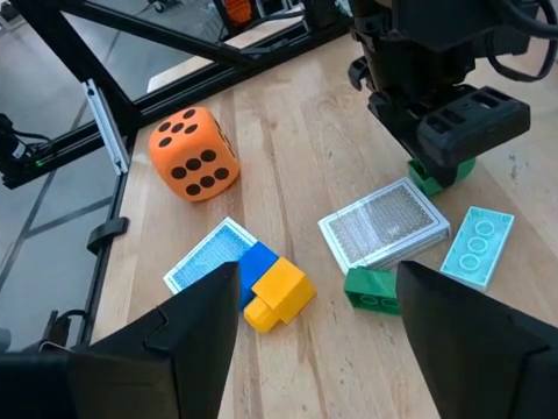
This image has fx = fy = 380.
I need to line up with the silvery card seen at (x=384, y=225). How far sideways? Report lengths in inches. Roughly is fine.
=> right 3 in
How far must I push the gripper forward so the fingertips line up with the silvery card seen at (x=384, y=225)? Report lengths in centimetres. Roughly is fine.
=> approx. 19 cm
